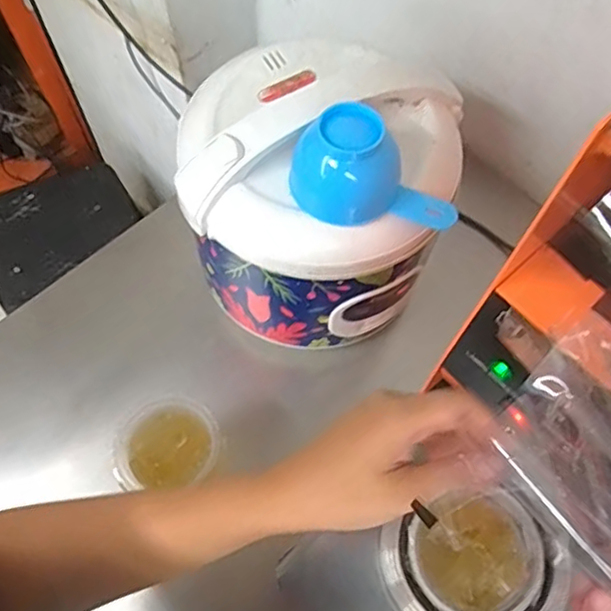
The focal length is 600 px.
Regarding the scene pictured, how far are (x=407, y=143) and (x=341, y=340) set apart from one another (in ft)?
0.715

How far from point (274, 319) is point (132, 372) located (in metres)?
0.193

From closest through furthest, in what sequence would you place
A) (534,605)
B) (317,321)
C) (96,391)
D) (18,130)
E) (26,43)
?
(534,605), (317,321), (96,391), (26,43), (18,130)

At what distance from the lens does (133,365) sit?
68.2 cm

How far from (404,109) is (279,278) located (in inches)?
7.31

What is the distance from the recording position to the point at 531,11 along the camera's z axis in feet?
2.000

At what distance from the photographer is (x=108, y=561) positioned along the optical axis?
1.133ft

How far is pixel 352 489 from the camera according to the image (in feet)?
1.049

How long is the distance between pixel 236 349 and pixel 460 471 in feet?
1.278

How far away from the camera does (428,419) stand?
323 millimetres

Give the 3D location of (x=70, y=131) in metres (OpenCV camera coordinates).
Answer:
(-0.639, -0.474, 1.642)

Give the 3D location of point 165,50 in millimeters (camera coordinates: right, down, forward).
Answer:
(-214, -389, 922)

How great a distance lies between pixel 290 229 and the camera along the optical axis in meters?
0.488

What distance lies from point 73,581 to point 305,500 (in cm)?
14.9

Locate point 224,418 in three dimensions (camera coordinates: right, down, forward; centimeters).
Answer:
(-9.3, 12.9, 68.8)

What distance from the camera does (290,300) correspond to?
54.4 centimetres

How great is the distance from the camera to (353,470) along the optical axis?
0.320 metres

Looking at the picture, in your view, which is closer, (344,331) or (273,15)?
(344,331)

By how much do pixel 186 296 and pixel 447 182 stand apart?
328 millimetres

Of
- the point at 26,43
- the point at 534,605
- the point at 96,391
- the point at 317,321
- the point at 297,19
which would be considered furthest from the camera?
the point at 26,43

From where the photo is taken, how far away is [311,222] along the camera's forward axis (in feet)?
1.588

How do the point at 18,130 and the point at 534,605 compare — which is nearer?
the point at 534,605

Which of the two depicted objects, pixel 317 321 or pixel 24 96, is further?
pixel 24 96
